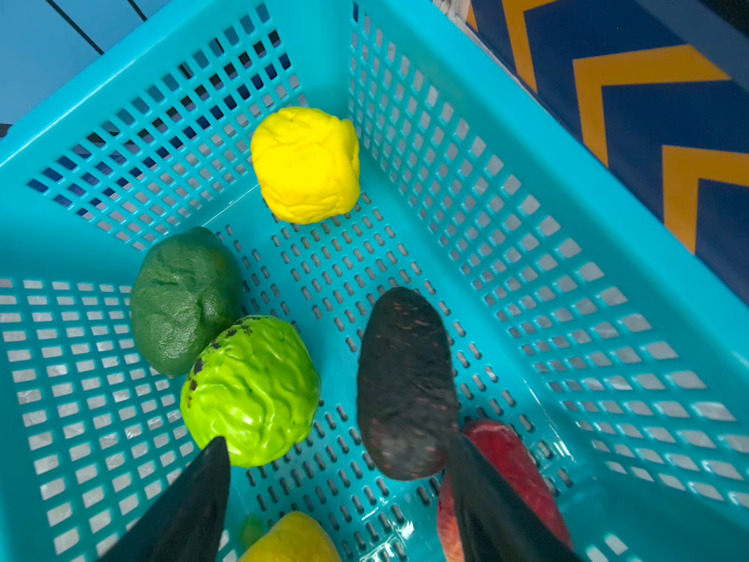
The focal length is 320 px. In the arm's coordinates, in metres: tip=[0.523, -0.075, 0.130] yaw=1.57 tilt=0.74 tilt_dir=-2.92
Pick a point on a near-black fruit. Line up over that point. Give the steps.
Near-black fruit: at (406, 384)
Going straight down, the gripper lands at: (365, 421)
Error right in the image ≈ 0.020 m
Error up in the image ≈ 0.016 m
Image right, in the arm's axes = (cos(yaw), sin(yaw)) = (cos(1.57), sin(1.57)) = (0.001, 1.000)
Image up, in the arm's axes = (-sin(yaw), cos(yaw)) = (-1.000, 0.001)
Move = error right × image right + error up × image up = 0.020 × (0.001, 1.000) + 0.016 × (-1.000, 0.001) = (-0.016, 0.020) m
Target = tip + move = (0.523, -0.075) + (-0.016, 0.020) = (0.507, -0.055) m
Distance to move = √((-0.016)² + 0.020²) = 0.026 m
Lined up before the move (within 0.02 m)? 0.026 ≥ 0.02, so no
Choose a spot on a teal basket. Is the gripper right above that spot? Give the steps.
Teal basket: at (532, 242)
Going straight down, the gripper lands at: (365, 421)
Error right in the image ≈ 0.077 m
Error up in the image ≈ 0.074 m
Image right, in the arm's axes = (cos(yaw), sin(yaw)) = (cos(1.57), sin(1.57)) = (0.001, 1.000)
Image up, in the arm's axes = (-sin(yaw), cos(yaw)) = (-1.000, 0.001)
Move = error right × image right + error up × image up = 0.077 × (0.001, 1.000) + 0.074 × (-1.000, 0.001) = (-0.074, 0.077) m
Target = tip + move = (0.523, -0.075) + (-0.074, 0.077) = (0.449, 0.002) m
Distance to move = √((-0.074)² + 0.077²) = 0.107 m
Lined up (within 0.02 m)? 0.107 ≥ 0.02, so no
